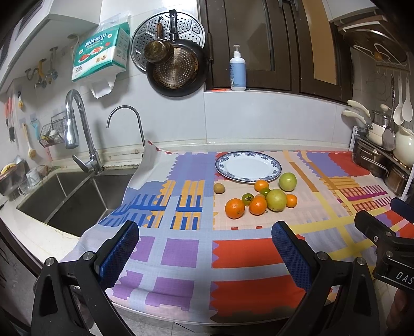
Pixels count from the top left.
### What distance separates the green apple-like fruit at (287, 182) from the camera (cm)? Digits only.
38

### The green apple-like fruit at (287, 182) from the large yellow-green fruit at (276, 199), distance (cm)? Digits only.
9

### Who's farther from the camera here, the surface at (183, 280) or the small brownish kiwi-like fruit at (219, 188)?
small brownish kiwi-like fruit at (219, 188)

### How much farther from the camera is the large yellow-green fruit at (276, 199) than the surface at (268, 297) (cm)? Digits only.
15

